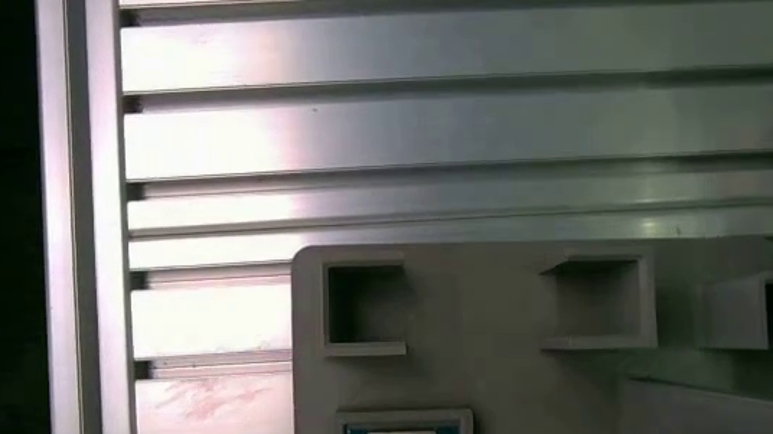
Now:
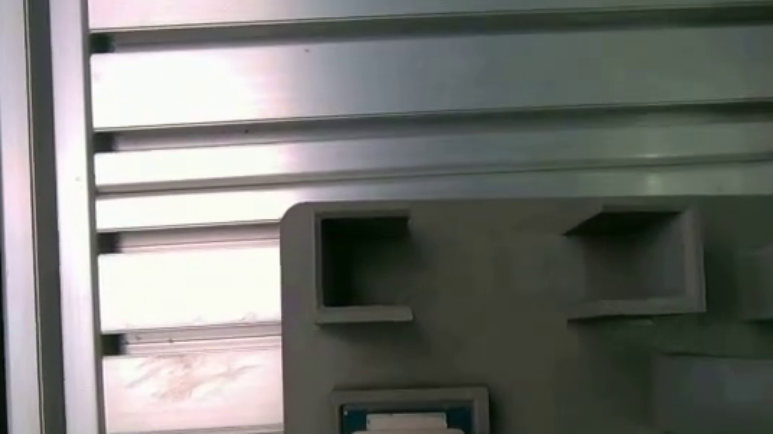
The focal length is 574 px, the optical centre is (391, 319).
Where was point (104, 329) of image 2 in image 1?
[136, 356]
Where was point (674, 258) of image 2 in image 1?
[632, 299]
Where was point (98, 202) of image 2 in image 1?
[131, 244]
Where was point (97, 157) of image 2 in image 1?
[129, 205]
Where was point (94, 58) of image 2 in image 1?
[126, 118]
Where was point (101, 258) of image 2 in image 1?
[133, 294]
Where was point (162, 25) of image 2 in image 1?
[186, 87]
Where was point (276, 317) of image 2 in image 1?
[287, 346]
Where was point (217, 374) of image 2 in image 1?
[235, 395]
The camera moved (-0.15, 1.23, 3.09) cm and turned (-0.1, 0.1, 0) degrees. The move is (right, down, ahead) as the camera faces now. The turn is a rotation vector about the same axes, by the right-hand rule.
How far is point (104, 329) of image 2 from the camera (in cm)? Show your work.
Same point in image 1: (136, 356)
Lens distortion: small
Corrected for the turn = (136, 356) rotated by (0.1, -0.1, 0) degrees = (135, 355)
Disparity in x = 135 - 104 = 31 px
Pixels from centre = 135 - 391 = -256 px
Depth = (focal length * move right - pixels from centre * move ahead) / disparity = (574 * (-0.15) - (-256) * 3.09) / 31 = (-86.1 - (-791.04)) / 31 = 704.94 / 31 = 22.7 cm
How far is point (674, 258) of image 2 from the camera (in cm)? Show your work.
Same point in image 1: (632, 299)
Lens distortion: small
Corrected for the turn = (632, 299) rotated by (0.1, -0.1, 0) degrees = (631, 298)
Disparity in x = 631 - 674 = -43 px
Pixels from centre = 631 - 391 = 240 px
Depth = (focal length * move right - pixels from centre * move ahead) / disparity = (574 * (-0.15) - 240 * 3.09) / (-43) = (-86.1 - 741.6) / (-43) = -827.7 / (-43) = 19.2 cm
